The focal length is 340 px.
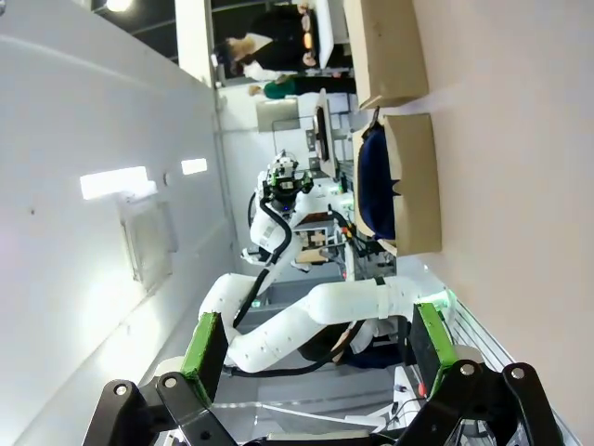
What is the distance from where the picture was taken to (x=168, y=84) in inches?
145.25

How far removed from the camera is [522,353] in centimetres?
31.6

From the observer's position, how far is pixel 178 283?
11.391 ft

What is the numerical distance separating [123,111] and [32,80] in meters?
1.20

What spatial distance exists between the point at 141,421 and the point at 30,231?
201.5 cm

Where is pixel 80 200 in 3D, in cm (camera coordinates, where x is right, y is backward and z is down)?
(-149.3, -199.1, -20.3)

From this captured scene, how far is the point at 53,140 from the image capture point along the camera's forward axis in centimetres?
172.0

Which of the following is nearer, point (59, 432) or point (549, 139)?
point (549, 139)

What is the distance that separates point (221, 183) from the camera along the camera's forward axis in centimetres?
561.8

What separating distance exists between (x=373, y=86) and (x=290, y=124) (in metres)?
5.20

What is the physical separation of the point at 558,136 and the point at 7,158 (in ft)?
6.99

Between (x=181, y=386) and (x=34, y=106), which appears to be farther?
(x=34, y=106)

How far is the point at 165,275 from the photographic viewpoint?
125.74 inches

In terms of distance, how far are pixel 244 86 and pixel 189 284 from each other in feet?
11.52

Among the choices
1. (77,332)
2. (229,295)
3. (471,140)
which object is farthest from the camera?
(77,332)

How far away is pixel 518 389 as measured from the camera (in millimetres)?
82

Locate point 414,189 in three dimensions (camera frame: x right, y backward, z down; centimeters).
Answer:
(19.7, -54.2, -6.8)

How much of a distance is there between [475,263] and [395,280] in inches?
18.34

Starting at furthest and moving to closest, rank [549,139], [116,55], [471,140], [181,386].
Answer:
1. [116,55]
2. [471,140]
3. [549,139]
4. [181,386]

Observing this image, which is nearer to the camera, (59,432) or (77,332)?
(59,432)

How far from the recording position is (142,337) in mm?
2549

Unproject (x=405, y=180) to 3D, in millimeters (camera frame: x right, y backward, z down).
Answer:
(180, -539, -82)

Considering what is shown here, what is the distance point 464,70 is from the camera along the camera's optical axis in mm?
378
